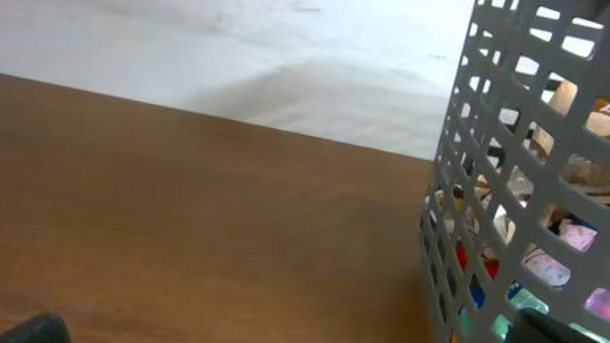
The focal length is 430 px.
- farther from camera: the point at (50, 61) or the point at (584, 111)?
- Farther: the point at (50, 61)
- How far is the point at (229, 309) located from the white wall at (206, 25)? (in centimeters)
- I get 39.8 centimetres.
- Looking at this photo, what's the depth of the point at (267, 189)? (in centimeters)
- That's 47.8 centimetres.
